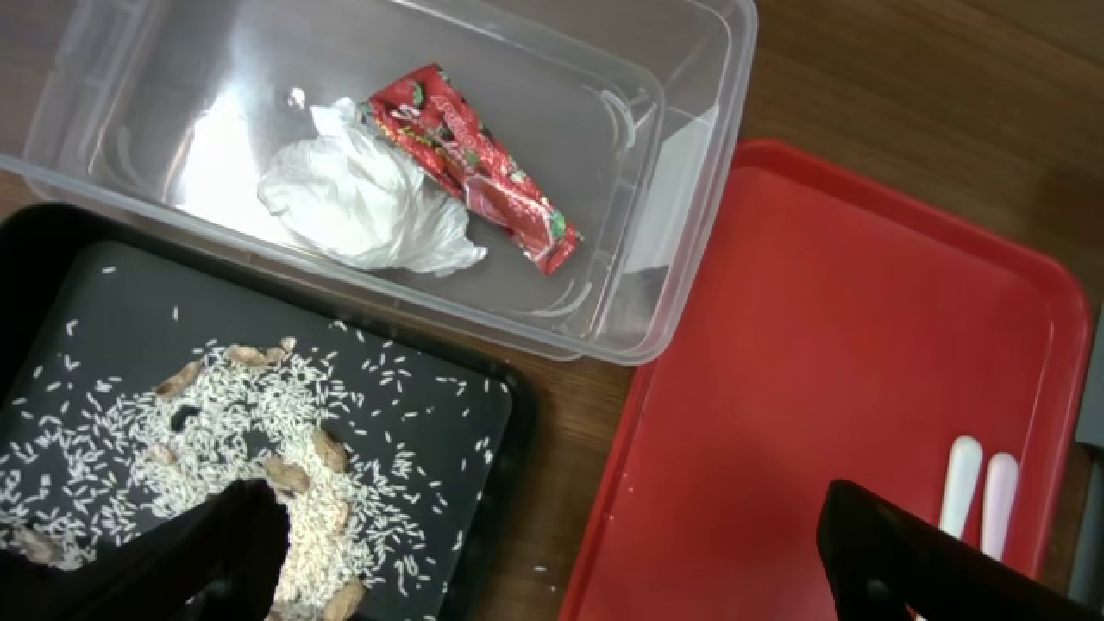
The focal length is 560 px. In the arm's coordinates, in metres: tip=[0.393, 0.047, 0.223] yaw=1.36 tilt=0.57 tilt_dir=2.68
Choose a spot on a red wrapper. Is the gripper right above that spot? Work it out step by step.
Red wrapper: at (483, 164)
Going straight down, the gripper lands at: (488, 408)
Offset right in the image: about -0.006 m
Offset up in the image: about 0.138 m
Image right, in the arm's axes = (cos(yaw), sin(yaw)) = (cos(1.36), sin(1.36)) = (0.209, 0.978)
Image up, in the arm's axes = (-sin(yaw), cos(yaw)) = (-0.978, 0.209)
Move = offset right * image right + offset up * image up = -0.006 * (0.209, 0.978) + 0.138 * (-0.978, 0.209) = (-0.136, 0.023) m
Goal = tip + move = (0.393, 0.047) + (-0.136, 0.023) = (0.257, 0.070) m
Distance to move = sqrt((-0.136)^2 + 0.023^2) = 0.138 m
Lined up (within 0.02 m)? 0.138 >= 0.02, so no
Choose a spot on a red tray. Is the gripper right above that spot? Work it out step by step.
Red tray: at (811, 380)
Going straight down, the gripper lands at: (488, 408)
Offset right in the image: about 0.206 m
Offset up in the image: about 0.016 m
Image right, in the arm's axes = (cos(yaw), sin(yaw)) = (cos(1.36), sin(1.36)) = (0.209, 0.978)
Image up, in the arm's axes = (-sin(yaw), cos(yaw)) = (-0.978, 0.209)
Move = offset right * image right + offset up * image up = 0.206 * (0.209, 0.978) + 0.016 * (-0.978, 0.209) = (0.027, 0.205) m
Goal = tip + move = (0.393, 0.047) + (0.027, 0.205) = (0.420, 0.252) m
Distance to move = sqrt(0.027^2 + 0.205^2) = 0.207 m
Lined up (within 0.02 m)? 0.207 >= 0.02, so no
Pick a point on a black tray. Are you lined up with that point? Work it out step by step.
Black tray: at (432, 451)
Going straight down, the gripper lands at: (488, 408)
Offset right in the image: about -0.031 m
Offset up in the image: about -0.024 m
Image right, in the arm's axes = (cos(yaw), sin(yaw)) = (cos(1.36), sin(1.36)) = (0.209, 0.978)
Image up, in the arm's axes = (-sin(yaw), cos(yaw)) = (-0.978, 0.209)
Move = offset right * image right + offset up * image up = -0.031 * (0.209, 0.978) + (-0.024) * (-0.978, 0.209) = (0.017, -0.035) m
Goal = tip + move = (0.393, 0.047) + (0.017, -0.035) = (0.410, 0.012) m
Distance to move = sqrt(0.017^2 + (-0.035)^2) = 0.039 m
Lined up (within 0.02 m)? 0.039 >= 0.02, so no
